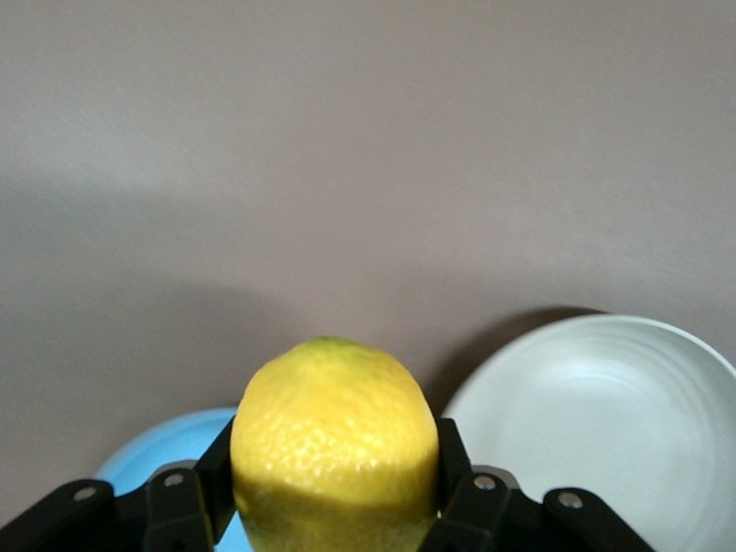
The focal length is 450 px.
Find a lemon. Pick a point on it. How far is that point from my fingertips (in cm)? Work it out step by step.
Where the fingertips would meet: at (343, 449), depth ~ 16.4 cm
Lemon: at (336, 449), depth ~ 11.3 cm
Ahead = object depth - fingertip depth = 11.3 - 16.4 = -5.1 cm
Right of the fingertips ~ 0.1 cm
Down from the fingertips ~ -2.0 cm
Straight-line distance = sqrt(ahead**2 + right**2 + down**2) = sqrt((-5.1)**2 + 0.1**2 + (-2.0)**2) = 5.5 cm
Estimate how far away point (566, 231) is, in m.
0.267
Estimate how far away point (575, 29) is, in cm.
25.6
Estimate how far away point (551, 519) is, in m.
0.103
